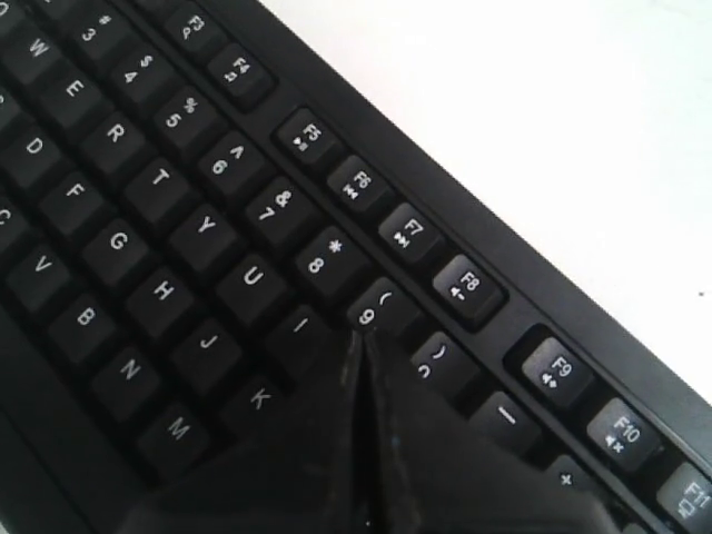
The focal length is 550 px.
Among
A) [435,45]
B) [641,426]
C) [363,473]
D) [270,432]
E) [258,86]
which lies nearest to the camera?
[270,432]

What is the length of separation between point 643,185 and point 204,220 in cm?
12.9

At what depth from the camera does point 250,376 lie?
137mm

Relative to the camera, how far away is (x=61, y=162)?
153mm

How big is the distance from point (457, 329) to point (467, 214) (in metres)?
0.03

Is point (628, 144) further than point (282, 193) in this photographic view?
Yes

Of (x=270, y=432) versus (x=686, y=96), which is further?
(x=686, y=96)

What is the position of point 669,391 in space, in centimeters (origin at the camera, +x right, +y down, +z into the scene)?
(7.5, 3.5, 13.3)

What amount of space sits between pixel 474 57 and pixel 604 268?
77 millimetres

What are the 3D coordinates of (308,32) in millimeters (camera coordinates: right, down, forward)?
(-15, -69, 179)

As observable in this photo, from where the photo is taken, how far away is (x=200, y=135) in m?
0.15

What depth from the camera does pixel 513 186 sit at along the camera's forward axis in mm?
166

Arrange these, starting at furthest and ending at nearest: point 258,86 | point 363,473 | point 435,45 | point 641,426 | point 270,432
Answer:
point 435,45 > point 258,86 > point 641,426 > point 363,473 > point 270,432

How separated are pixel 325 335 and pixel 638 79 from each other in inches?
5.00

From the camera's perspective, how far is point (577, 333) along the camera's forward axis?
136mm

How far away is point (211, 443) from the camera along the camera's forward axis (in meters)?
0.13

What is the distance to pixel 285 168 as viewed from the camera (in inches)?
5.89

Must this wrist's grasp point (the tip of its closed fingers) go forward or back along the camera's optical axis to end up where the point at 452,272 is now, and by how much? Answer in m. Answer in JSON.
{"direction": "forward", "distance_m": 0.018}

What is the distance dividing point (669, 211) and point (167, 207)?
0.473ft

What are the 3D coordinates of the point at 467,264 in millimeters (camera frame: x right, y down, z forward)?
(29, 5, 138)

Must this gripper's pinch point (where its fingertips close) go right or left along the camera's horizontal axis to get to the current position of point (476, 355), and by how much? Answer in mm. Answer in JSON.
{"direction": "right", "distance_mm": 29}

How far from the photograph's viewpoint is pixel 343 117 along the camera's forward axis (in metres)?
0.15

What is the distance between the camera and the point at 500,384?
0.441 feet

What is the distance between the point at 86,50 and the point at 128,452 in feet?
0.36

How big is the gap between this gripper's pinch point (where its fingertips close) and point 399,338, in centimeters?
2.1

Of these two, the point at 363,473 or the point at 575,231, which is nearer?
the point at 363,473

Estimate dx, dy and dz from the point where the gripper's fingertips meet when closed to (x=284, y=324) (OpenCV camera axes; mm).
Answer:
(-19, -13, 18)
